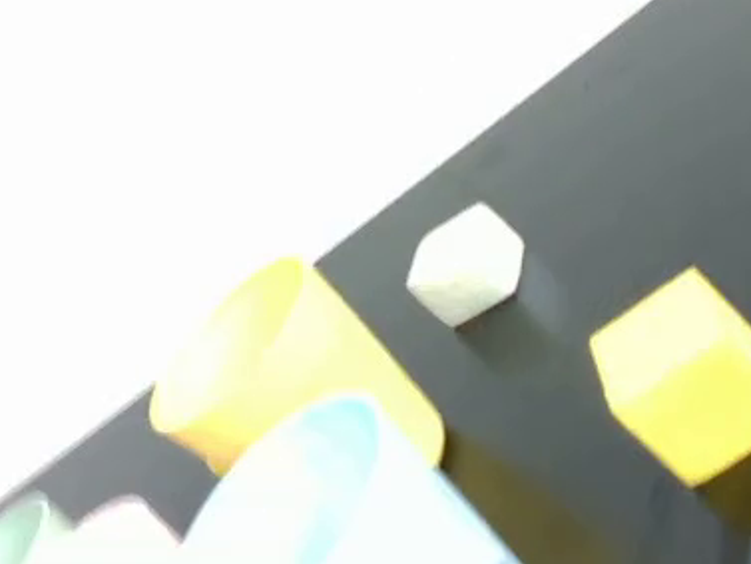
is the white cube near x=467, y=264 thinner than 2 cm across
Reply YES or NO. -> NO
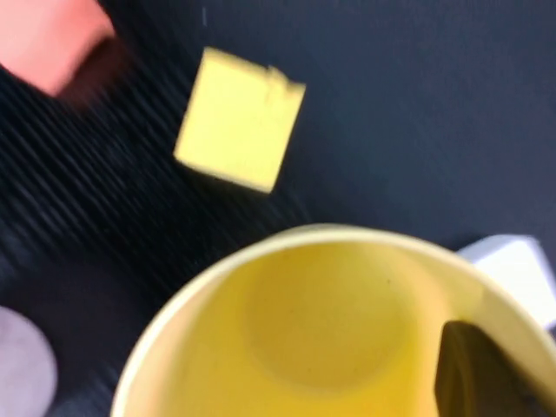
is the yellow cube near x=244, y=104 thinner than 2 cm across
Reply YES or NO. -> NO
